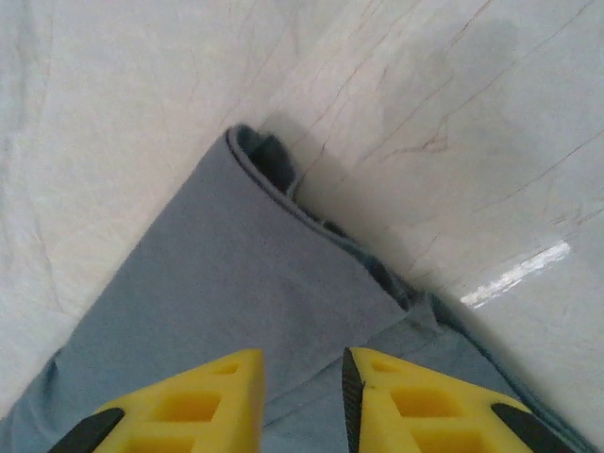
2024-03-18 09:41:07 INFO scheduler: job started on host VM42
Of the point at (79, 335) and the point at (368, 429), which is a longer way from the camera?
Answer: The point at (79, 335)
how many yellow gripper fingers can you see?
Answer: there are two yellow fingers in view.
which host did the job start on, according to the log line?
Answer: the job started on host VM42.
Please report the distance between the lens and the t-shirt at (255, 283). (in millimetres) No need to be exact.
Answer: 149mm
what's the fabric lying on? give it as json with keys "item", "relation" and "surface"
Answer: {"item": "grey fabric", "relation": "on", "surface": "pale veined surface"}
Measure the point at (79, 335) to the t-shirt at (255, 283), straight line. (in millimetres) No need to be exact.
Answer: 128mm
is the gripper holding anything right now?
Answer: no, it looks empty
